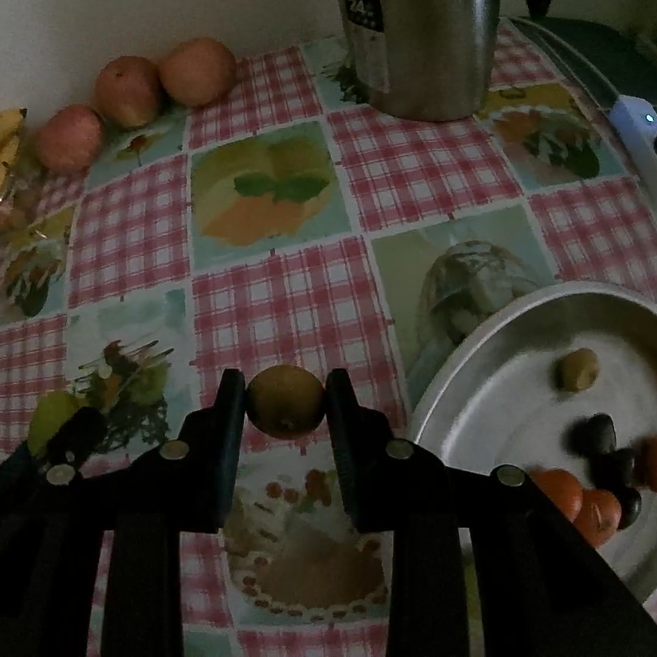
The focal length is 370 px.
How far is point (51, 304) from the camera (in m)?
0.29
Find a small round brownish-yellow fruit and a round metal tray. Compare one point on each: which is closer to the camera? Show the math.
Small round brownish-yellow fruit: at (284, 402), depth ≈ 10.9 cm
Round metal tray: at (435, 396), depth ≈ 16.2 cm
Compare the depths: 10.9 < 16.2
Answer: small round brownish-yellow fruit
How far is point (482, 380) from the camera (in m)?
0.18
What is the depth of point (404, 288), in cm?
22.0
